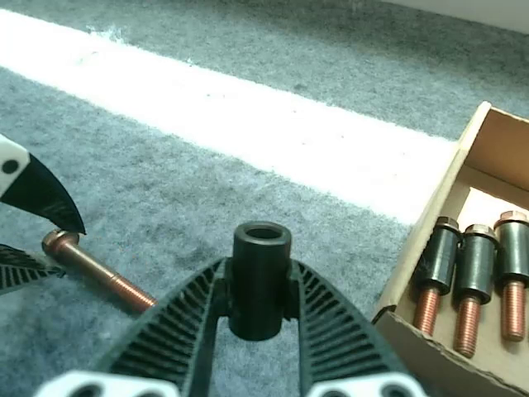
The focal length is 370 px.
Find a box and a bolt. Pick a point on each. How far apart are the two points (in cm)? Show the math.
Box: at (483, 184), depth ≈ 25.4 cm
Bolt: at (511, 227), depth ≈ 21.4 cm
Offset in the image plane ≈ 2.7 cm
Depth offset = 25.4 - 21.4 = 4.0 cm
Total distance = √(offset in the image plane² + depth offset²) = √(2.7² + 4.0²) = 4.8 cm
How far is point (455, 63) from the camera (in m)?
0.34
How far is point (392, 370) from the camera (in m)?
0.08
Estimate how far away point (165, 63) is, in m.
0.32
